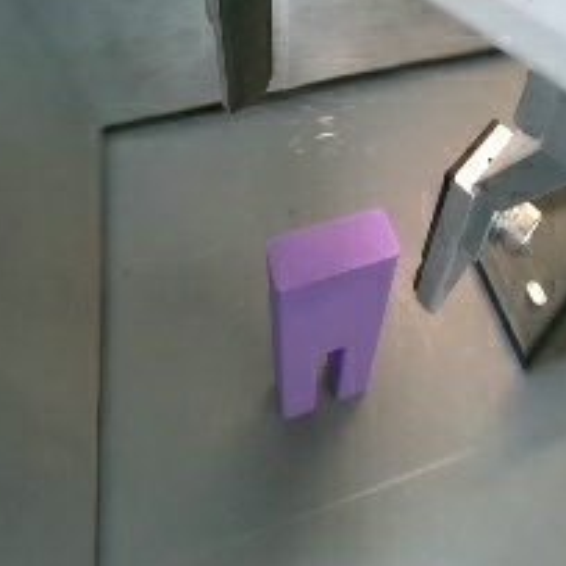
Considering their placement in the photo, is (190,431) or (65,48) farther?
(65,48)

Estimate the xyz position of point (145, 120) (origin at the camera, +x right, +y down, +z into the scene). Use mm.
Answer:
(-113, -101, 360)

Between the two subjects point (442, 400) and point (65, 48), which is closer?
point (442, 400)

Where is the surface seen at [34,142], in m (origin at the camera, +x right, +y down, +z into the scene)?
(-0.165, -0.070, 0.291)

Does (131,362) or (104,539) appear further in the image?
(131,362)

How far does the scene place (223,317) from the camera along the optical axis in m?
0.282

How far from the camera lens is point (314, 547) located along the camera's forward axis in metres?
0.224

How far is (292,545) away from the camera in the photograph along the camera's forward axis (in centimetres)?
22.4

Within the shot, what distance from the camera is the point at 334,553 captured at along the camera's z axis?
0.729 feet

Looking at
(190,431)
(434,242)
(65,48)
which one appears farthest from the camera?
(65,48)

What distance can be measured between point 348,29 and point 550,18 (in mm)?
337

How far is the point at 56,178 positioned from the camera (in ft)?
0.963

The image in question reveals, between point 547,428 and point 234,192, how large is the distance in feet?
0.777

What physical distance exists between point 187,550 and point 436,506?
0.430 ft

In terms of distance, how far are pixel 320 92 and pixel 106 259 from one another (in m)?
0.204

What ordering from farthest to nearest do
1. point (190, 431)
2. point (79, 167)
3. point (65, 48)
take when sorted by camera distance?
point (65, 48), point (79, 167), point (190, 431)

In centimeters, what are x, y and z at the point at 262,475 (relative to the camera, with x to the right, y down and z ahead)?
(-1.1, 7.9, 24.0)

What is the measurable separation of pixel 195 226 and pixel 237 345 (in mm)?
81

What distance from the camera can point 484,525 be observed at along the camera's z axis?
22.5 centimetres

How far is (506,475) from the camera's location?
23.5 centimetres

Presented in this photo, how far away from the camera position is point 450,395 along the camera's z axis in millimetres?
256

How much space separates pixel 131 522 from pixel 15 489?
5.6 centimetres

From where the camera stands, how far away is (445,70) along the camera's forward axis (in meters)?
0.388
